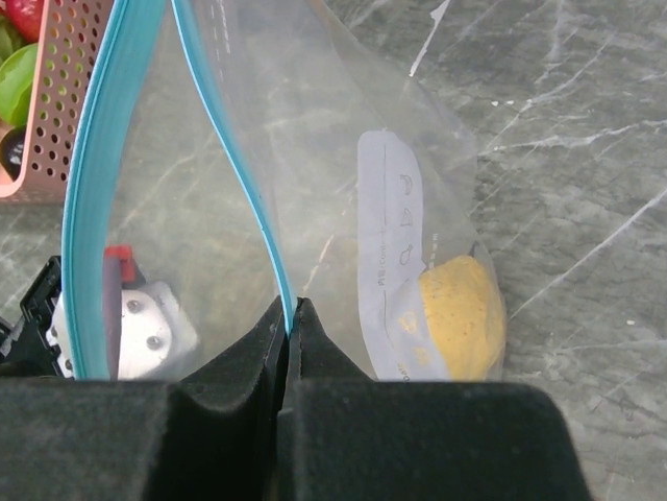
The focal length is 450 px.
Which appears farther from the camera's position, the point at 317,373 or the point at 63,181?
the point at 63,181

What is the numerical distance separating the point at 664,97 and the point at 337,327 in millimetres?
280

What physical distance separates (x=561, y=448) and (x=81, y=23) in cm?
49.9

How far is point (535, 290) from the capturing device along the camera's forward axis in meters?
0.322

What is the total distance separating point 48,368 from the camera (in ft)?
0.750

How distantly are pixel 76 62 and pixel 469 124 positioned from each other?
34.9cm

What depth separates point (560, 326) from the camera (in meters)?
0.316

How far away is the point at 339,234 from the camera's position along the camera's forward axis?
36.2 centimetres

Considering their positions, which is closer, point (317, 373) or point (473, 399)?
point (473, 399)

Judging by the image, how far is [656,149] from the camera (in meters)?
0.317

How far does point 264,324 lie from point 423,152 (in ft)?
0.879

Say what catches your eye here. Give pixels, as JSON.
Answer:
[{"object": "teal zipper", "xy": [226, 157]}]

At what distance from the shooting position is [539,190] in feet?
1.086

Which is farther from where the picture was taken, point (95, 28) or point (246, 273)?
point (95, 28)

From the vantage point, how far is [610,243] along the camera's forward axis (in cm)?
31.5

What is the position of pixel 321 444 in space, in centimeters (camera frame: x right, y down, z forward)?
(-0.1, 1.3, 3.0)

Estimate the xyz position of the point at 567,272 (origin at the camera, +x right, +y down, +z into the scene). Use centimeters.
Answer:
(16.1, 1.5, 31.9)

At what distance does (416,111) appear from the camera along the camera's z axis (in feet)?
1.177
